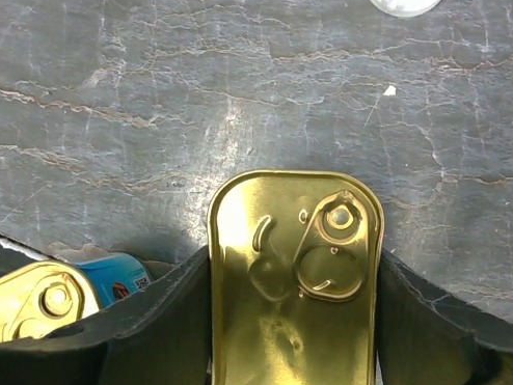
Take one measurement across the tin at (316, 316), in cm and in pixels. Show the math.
Real size ≈ 5.0 cm
Edge pixels: (213, 315), (374, 317)
Apparent size = √((374 − 213)² + (317 − 315)²) = 161 px
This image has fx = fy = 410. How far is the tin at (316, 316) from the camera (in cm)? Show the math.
Depth = focal length × real size ÷ apparent size = 410 × 5.0 ÷ 161 = 12.7 cm
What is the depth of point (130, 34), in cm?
17.5
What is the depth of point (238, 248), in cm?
12.5
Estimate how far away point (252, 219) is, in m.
0.12
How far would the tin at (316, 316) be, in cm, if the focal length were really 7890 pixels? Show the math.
Depth = focal length × real size ÷ apparent size = 7890 × 5.0 ÷ 161 = 245.0 cm
